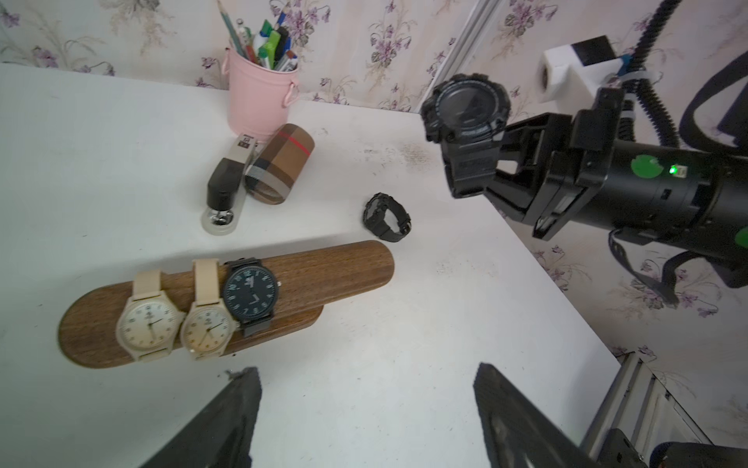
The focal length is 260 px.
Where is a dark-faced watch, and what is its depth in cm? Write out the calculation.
Pixel: (250, 293)
Endpoints: (232, 261), (270, 323)
Size in the image = √((270 - 232)² + (323 - 261)²) = 73 px
Actual size ≈ 5.4 cm
Distance from the camera = focal length · actual size / size in the image = 260 · 5.4 / 73 = 19.2 cm
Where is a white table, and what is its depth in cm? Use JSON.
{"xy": [102, 162], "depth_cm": 30.8}
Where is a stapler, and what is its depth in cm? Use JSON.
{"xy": [226, 190], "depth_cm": 28.4}
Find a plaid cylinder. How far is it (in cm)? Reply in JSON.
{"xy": [279, 166], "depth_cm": 36.9}
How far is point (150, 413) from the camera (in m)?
0.209
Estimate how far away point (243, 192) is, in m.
0.350
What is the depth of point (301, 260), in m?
0.241
